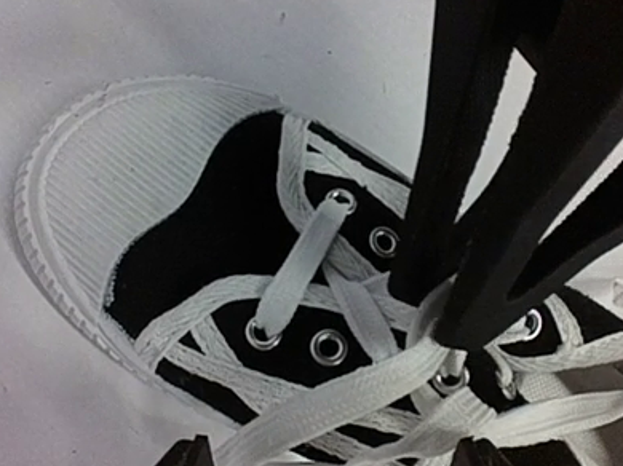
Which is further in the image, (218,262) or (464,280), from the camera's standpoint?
(218,262)

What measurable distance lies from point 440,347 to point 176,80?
0.336 feet

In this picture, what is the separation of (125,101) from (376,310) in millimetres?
86

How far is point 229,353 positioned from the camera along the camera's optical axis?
12.3cm

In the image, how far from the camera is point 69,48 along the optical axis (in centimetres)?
18.0

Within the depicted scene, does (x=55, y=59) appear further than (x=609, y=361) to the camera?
Yes

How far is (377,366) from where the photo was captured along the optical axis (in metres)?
0.101

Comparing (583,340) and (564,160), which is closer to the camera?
(564,160)

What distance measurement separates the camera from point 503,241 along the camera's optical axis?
8.9 cm

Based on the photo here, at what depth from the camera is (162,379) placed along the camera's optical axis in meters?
0.129

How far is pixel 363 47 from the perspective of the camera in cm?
21.5

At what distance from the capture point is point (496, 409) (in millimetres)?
114

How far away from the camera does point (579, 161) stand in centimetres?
7.7

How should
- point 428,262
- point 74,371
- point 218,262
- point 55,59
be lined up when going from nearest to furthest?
point 428,262, point 218,262, point 74,371, point 55,59

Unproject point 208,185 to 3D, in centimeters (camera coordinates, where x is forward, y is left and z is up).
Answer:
(14.1, 2.7, 1.2)

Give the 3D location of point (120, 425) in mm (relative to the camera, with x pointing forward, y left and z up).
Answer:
(154, 59, -60)

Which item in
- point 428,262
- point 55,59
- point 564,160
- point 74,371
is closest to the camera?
point 564,160

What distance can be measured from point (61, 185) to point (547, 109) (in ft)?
0.372

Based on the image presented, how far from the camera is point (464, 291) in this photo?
0.097 meters

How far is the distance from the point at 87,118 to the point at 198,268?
51mm

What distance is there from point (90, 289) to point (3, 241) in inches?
2.17

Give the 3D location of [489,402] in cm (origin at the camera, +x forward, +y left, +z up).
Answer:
(11.5, -4.0, -3.9)

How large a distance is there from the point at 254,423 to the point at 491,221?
0.060 meters
